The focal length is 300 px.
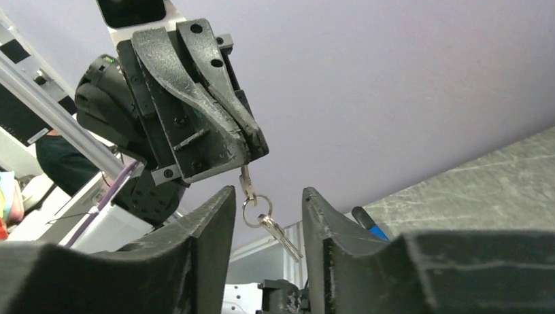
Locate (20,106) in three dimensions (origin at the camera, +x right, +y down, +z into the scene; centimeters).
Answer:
(-61.1, -12.0, 69.9)

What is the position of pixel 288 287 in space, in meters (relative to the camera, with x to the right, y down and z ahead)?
(0.017, 0.212, 0.479)

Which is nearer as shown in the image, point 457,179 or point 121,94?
point 121,94

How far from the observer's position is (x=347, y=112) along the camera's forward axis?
1.986 ft

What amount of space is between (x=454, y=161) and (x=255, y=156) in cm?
65.7

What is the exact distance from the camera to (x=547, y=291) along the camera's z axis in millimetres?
29

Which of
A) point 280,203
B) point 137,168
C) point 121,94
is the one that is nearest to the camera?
point 121,94

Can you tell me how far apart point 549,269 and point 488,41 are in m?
0.65

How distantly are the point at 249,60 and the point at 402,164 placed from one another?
1.336ft

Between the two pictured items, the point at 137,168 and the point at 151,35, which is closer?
the point at 151,35

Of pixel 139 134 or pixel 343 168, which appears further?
pixel 343 168

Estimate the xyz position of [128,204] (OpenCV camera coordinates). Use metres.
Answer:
(-0.156, 0.049, 0.310)

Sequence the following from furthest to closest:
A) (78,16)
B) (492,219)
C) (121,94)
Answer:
1. (78,16)
2. (492,219)
3. (121,94)

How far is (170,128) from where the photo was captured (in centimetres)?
18.4

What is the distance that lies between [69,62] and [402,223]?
0.76m

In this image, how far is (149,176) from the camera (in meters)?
0.29

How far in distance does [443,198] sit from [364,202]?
0.583 feet

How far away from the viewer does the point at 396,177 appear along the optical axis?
0.69 meters

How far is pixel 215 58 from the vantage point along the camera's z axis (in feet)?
0.59

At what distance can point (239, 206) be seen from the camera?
750 mm

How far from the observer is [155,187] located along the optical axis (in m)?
0.29

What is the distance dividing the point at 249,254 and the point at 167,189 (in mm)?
550

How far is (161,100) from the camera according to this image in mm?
184
